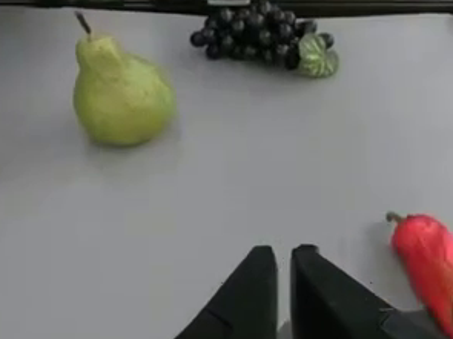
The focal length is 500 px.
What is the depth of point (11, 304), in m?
0.314
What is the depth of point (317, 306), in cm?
8.1
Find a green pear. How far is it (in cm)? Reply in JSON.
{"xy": [122, 91], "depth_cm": 38.3}
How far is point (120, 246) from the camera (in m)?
0.351
